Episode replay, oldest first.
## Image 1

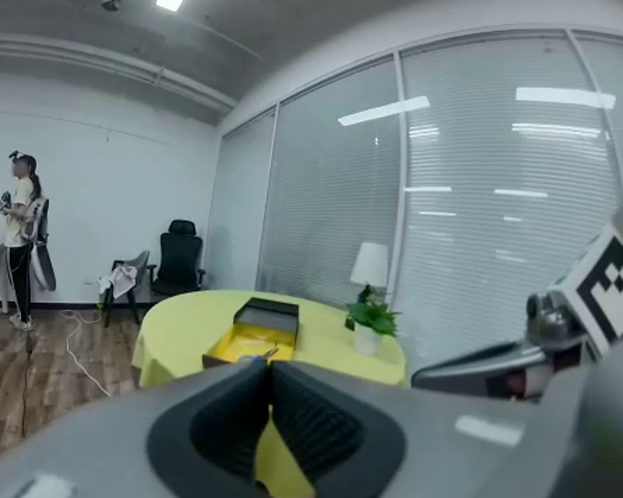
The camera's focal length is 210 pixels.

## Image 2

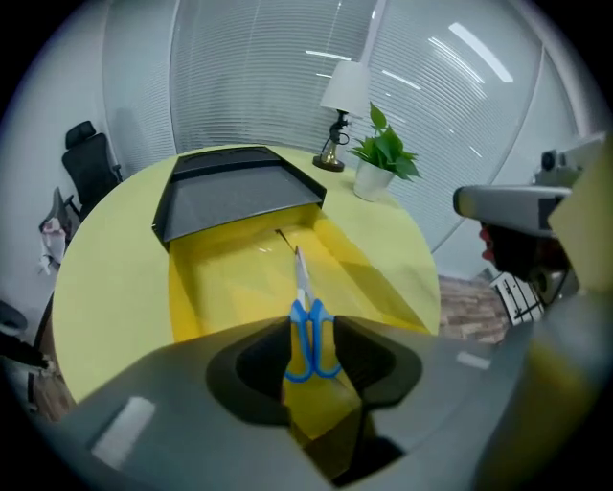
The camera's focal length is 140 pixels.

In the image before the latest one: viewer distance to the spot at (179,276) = 2.15 metres
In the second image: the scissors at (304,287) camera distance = 0.16 metres
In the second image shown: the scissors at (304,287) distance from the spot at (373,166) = 0.31 metres
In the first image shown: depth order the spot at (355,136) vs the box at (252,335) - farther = the spot at (355,136)
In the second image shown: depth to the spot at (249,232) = 0.19 metres
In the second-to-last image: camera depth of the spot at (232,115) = 2.26 metres
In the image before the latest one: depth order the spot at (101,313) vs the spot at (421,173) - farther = the spot at (101,313)
